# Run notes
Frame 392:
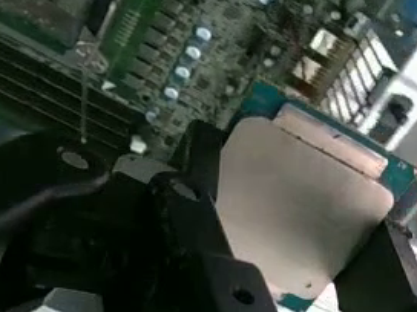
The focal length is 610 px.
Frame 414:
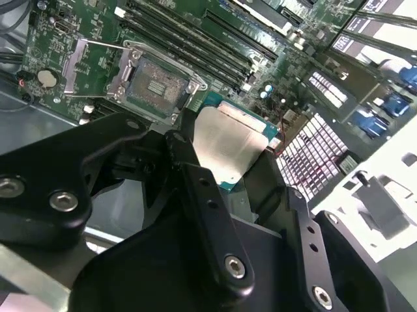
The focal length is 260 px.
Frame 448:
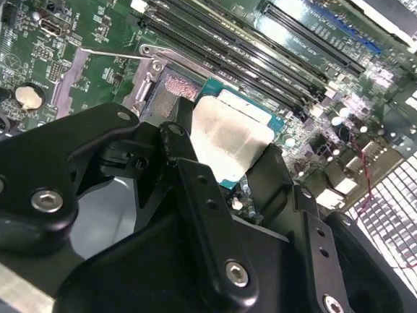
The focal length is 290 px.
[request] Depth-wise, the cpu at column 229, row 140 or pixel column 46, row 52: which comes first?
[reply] The cpu at column 229, row 140 is nearer the lens.
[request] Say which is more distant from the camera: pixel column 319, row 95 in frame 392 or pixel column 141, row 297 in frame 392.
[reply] Pixel column 319, row 95 in frame 392.
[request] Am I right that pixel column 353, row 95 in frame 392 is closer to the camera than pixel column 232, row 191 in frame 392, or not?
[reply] Nope
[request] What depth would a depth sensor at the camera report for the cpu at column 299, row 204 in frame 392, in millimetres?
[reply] About 145 millimetres.
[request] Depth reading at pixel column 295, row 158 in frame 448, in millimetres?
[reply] Roughly 268 millimetres from the viewpoint.
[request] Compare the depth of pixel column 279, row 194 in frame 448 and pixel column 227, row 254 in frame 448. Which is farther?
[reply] That's pixel column 279, row 194 in frame 448.
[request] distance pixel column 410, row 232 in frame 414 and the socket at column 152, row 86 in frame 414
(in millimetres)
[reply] Roughly 318 millimetres.
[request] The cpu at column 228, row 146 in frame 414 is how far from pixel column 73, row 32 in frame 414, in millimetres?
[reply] Around 234 millimetres, point to point.
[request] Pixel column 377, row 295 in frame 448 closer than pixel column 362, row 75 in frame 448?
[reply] Yep
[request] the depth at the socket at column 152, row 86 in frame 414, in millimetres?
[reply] I'd estimate 300 millimetres.
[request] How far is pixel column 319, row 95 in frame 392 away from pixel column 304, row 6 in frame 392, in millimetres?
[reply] Around 49 millimetres.
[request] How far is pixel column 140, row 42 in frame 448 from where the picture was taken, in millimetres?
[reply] It's 207 millimetres away.
